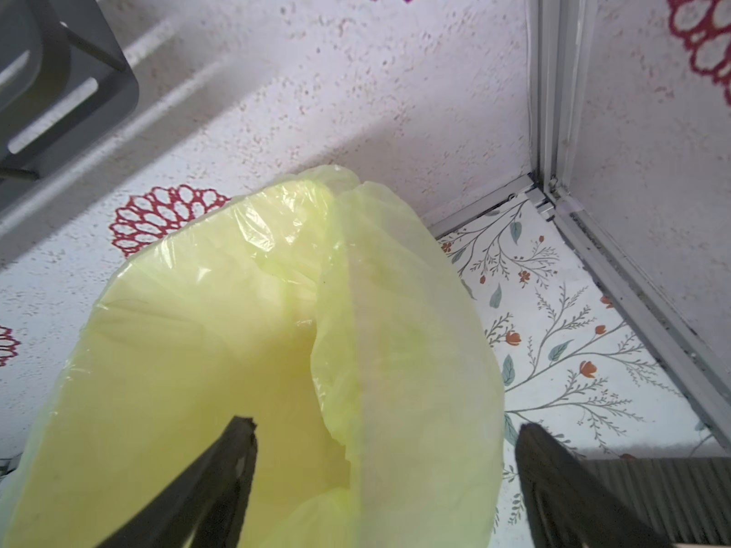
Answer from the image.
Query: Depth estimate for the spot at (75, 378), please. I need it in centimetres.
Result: 21.6 cm
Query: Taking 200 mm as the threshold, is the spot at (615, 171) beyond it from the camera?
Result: yes
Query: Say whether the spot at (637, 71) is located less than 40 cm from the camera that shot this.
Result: yes
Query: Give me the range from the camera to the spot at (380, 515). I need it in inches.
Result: 3.8 in
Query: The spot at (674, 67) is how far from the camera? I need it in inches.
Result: 8.2 in
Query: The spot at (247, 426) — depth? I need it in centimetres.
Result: 9.5 cm
